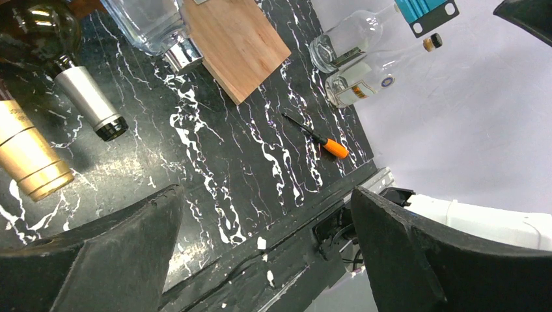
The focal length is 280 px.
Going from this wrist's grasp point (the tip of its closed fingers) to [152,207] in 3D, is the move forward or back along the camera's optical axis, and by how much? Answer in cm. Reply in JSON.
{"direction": "back", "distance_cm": 3.7}

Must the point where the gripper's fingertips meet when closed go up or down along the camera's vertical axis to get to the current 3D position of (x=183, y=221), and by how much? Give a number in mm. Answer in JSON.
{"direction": "down", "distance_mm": 67}

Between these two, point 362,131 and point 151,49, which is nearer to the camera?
point 151,49

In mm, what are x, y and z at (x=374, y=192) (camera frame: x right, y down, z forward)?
(269, 86, 728)

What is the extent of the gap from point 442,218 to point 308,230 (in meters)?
0.225

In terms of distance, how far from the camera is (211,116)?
1.486 feet

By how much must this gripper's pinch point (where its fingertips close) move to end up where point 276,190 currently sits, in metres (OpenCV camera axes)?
(0.013, 0.040, 0.356)

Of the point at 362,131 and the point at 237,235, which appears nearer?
the point at 237,235

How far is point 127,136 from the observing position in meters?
0.358

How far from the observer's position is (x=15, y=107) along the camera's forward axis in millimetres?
178

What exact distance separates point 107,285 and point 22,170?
5.74 inches

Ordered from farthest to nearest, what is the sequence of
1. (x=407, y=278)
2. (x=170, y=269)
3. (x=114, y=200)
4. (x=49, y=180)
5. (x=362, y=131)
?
(x=362, y=131) → (x=170, y=269) → (x=114, y=200) → (x=49, y=180) → (x=407, y=278)

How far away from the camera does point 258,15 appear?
58.3 centimetres

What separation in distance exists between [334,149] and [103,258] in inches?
22.92

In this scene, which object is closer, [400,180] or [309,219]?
[309,219]

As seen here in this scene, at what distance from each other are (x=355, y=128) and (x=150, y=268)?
2.344 feet

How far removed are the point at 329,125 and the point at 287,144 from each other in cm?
16.8

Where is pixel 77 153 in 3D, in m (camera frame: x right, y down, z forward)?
(-0.219, -0.006, 0.316)

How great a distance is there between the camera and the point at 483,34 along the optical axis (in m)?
0.585

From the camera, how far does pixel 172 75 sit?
1.397 ft

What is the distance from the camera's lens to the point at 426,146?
720 millimetres

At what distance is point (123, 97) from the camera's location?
1.203 ft

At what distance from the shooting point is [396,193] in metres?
0.520

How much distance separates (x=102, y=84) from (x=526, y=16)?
448 mm

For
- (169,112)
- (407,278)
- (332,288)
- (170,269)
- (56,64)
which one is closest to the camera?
(407,278)

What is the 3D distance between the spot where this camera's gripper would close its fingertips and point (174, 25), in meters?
0.190

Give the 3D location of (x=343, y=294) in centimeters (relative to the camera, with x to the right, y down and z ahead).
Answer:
(14.2, 26.6, 54.9)
